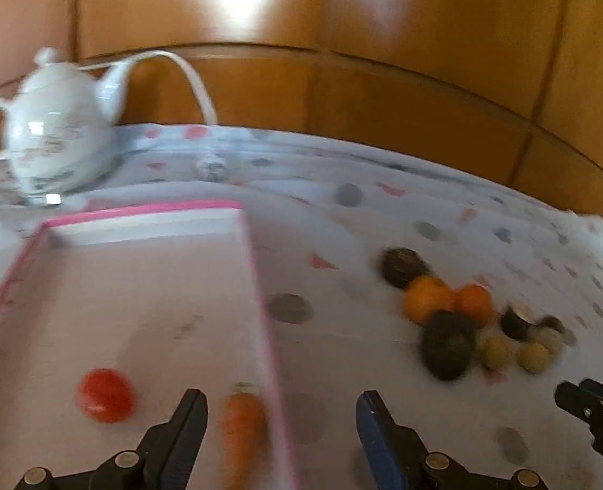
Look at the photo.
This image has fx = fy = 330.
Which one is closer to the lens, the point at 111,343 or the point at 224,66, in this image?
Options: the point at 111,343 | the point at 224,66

the point at 111,343

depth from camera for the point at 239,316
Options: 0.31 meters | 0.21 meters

0.21 meters

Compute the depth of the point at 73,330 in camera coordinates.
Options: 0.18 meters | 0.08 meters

0.18 meters

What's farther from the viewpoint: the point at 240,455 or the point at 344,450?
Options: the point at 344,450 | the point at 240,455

the point at 344,450

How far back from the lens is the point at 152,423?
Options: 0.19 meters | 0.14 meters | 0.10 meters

0.14 meters

